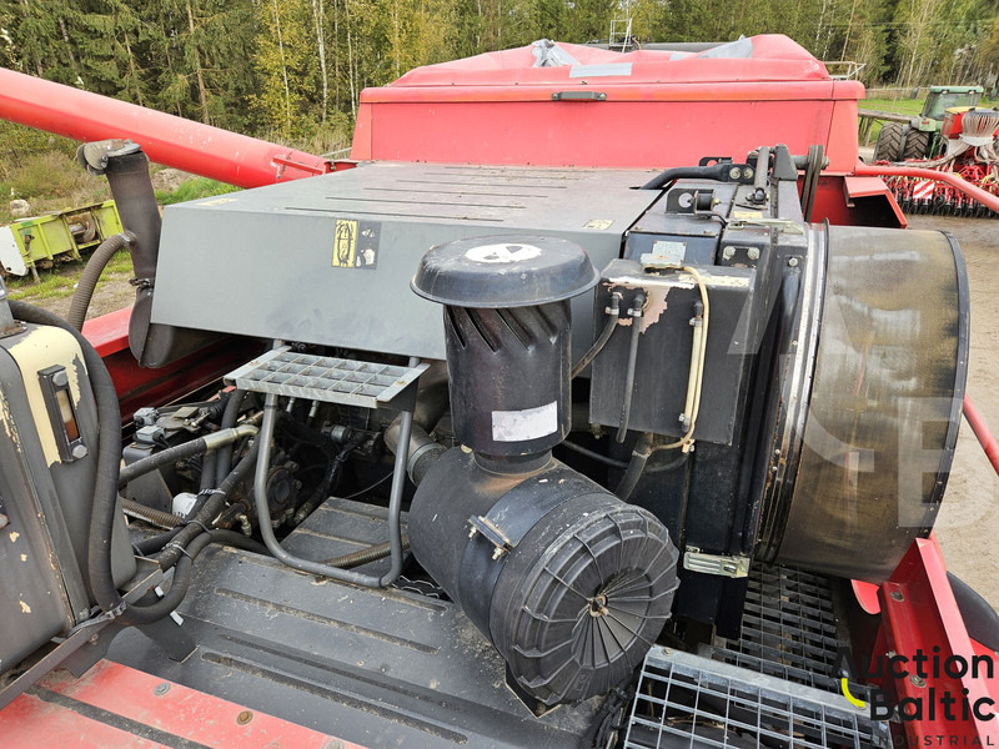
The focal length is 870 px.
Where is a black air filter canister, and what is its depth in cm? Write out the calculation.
Pixel: (521, 496)
Edges: (480, 241), (577, 698)
Apparent size = √((577 - 480)² + (698 - 241)²) = 467 px
Actual size ≈ 74.4 cm
Distance from the camera = focal length × actual size / apparent size = 870 × 74.4 / 467 = 138.6 cm
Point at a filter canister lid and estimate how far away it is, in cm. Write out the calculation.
Pixel: (505, 271)
Edges: (415, 276), (595, 269)
Apparent size = √((595 - 415)² + (276 - 269)²) = 180 px
Actual size ≈ 27.5 cm
Distance from the camera = focal length × actual size / apparent size = 870 × 27.5 / 180 = 132.9 cm
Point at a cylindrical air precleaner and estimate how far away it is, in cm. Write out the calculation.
Pixel: (507, 336)
Edges: (502, 239), (515, 456)
Apparent size = √((515 - 502)² + (456 - 239)²) = 217 px
Actual size ≈ 34.5 cm
Distance from the camera = focal length × actual size / apparent size = 870 × 34.5 / 217 = 138.3 cm
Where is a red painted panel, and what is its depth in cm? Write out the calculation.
Pixel: (595, 131)
Edges: (359, 135), (827, 127)
Apparent size = √((827 - 359)² + (135 - 127)²) = 468 px
Actual size ≈ 163.6 cm
Distance from the camera = focal length × actual size / apparent size = 870 × 163.6 / 468 = 304.1 cm
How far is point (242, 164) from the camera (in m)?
3.119
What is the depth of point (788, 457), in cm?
158.9
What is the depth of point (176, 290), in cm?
196.9
